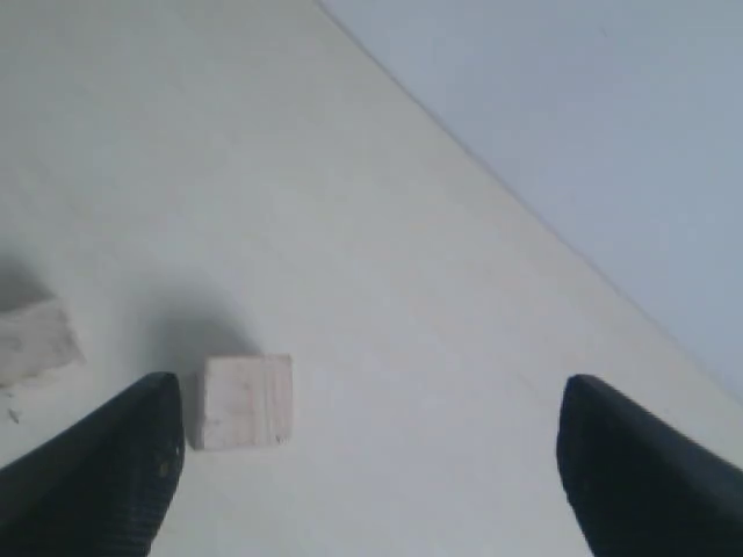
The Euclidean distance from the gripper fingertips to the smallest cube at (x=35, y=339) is 25.6 cm.
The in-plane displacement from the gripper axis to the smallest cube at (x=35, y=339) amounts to 17.4 cm to the left and 7.7 cm down.
